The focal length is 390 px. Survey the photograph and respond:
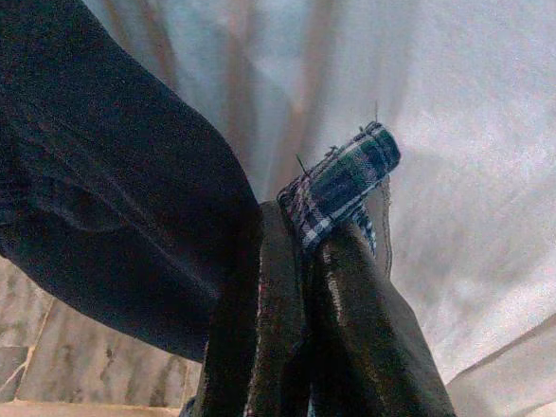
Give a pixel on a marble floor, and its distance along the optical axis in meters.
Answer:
(52, 358), 0.708 meters

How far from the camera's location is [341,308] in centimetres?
6.1

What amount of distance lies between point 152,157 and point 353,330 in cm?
5.8

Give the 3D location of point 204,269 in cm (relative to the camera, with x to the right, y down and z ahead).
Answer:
(-1.8, 1.4, 9.0)

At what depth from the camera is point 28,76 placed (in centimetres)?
8.5

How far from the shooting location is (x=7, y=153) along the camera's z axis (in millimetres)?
107

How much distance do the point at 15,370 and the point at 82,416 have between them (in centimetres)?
16.2

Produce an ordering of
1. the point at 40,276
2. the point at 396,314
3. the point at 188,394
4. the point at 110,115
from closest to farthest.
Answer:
the point at 396,314 → the point at 110,115 → the point at 40,276 → the point at 188,394

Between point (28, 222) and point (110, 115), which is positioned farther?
point (28, 222)

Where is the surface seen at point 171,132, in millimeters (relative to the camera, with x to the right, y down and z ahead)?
(-25, -18, 89)

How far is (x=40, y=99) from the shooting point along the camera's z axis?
3.39 inches

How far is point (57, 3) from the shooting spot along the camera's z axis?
0.089m

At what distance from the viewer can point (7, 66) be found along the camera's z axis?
85 millimetres

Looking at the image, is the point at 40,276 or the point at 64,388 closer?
the point at 40,276

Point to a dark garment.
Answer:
(109,206)

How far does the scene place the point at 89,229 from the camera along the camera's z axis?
130mm

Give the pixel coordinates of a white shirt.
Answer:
[459, 120]

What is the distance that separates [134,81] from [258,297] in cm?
6.2

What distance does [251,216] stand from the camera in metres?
0.080
